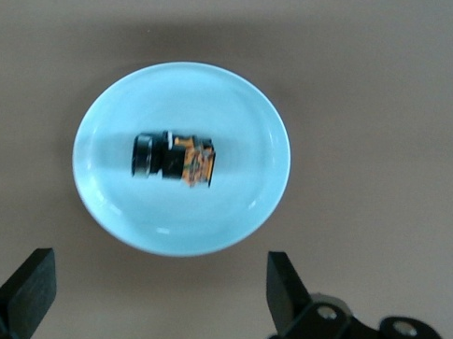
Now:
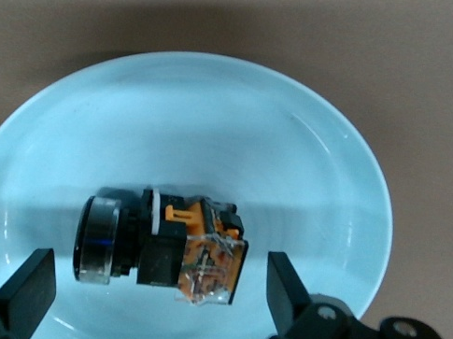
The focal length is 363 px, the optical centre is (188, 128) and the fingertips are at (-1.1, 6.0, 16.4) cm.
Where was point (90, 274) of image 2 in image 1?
[139, 171]
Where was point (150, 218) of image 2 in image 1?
[167, 143]
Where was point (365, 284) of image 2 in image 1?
[280, 178]
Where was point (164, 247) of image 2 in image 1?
[174, 155]
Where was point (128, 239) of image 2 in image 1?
[157, 153]
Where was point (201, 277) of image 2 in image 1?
[193, 172]
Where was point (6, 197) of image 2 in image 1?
[92, 139]
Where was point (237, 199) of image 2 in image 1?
[212, 136]
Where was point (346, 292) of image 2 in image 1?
[273, 185]
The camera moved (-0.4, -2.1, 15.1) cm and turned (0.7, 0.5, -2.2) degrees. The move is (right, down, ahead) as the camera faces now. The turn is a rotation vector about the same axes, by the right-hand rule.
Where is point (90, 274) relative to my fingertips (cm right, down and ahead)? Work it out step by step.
Same point in image 1: (139, 171)
Lens distortion: small
Without the rotation = (139, 171) rotated by (-0.7, -0.5, 2.2) degrees = (134, 174)
Parallax in y = 174 − 274 = -100 px
Pixels from centre = 174 − 128 = 46 px
Depth = (focal length × move down − pixels from centre × move ahead) ÷ parallax = (363 × (-2.1) − 46 × 15.1) ÷ (-100) = (-762.3 − 694.6) ÷ (-100) = -1456.9 ÷ (-100) = 14.6 cm
Right of the camera = (x − centre x) × depth ÷ focal length = (90 − 188) × 14.6 ÷ 363 = -3.9 cm
Down from the camera = (y − centre y) × depth ÷ focal length = (274 − 128) × 14.6 ÷ 363 = 5.9 cm
Offset = (right, down, depth) − fingertips = (-3.9, 5.9, 14.6) − (-1.1, 6.0, 16.4) = (-2.8, -0.1, -1.8) cm
Would closing now pinch that exact spot? maybe
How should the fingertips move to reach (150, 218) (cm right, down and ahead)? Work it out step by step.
Same point in image 1: (167, 143)
Lens distortion: small
Without the rotation = (167, 143) rotated by (-0.7, -0.5, 2.2) degrees = (163, 147)
Parallax in y = 147 − 218 = -71 px
Pixels from centre = 147 − 128 = 19 px
Depth = (focal length × move down − pixels from centre × move ahead) ÷ parallax = (363 × (-2.1) − 19 × 15.1) ÷ (-71) = (-762.3 − 286.9) ÷ (-71) = -1049.2 ÷ (-71) = 14.8 cm
Right of the camera = (x − centre x) × depth ÷ focal length = (150 − 188) × 14.8 ÷ 363 = -1.5 cm
Down from the camera = (y − centre y) × depth ÷ focal length = (218 − 128) × 14.8 ÷ 363 = 3.7 cm
Offset = (right, down, depth) − fingertips = (-1.5, 3.7, 14.8) − (-1.1, 6.0, 16.4) = (-0.4, -2.3, -1.6) cm
Would closing now pinch that exact spot? no
